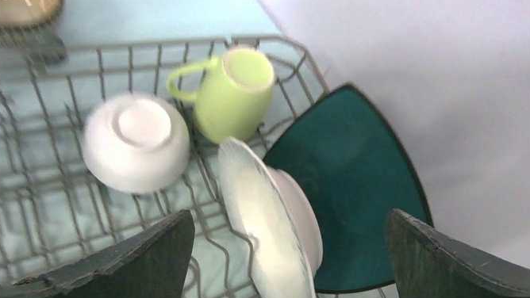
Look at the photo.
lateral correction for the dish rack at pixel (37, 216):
left
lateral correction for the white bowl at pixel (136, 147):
left
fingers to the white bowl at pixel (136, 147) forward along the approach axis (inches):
5.7
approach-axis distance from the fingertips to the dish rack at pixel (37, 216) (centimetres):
9.3
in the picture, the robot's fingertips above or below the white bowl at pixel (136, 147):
below
